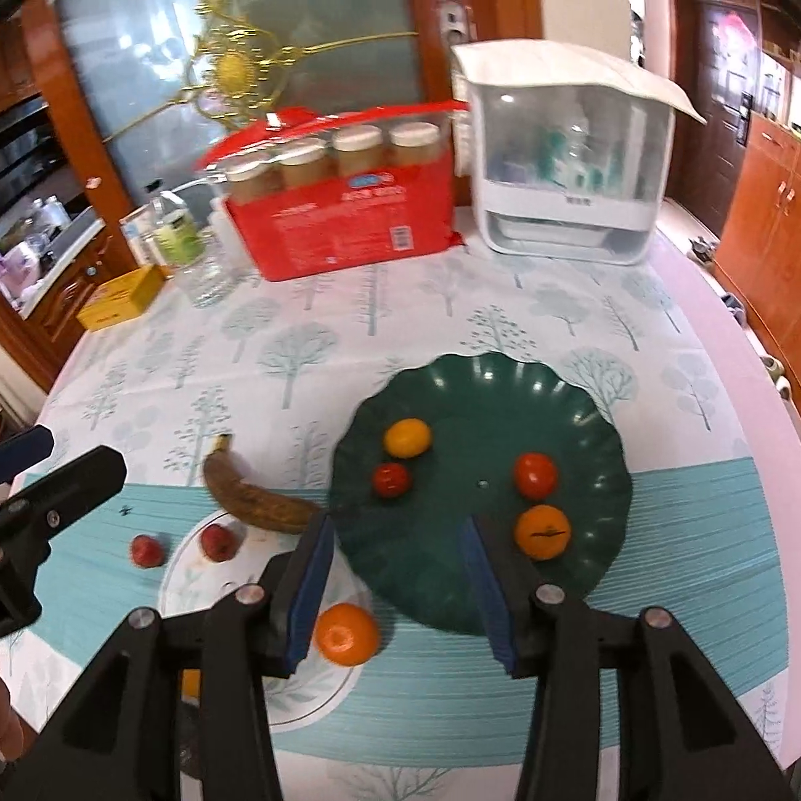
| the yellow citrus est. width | 41 mm |
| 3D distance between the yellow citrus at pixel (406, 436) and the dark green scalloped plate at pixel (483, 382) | 91 mm |
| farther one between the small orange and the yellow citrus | The yellow citrus |
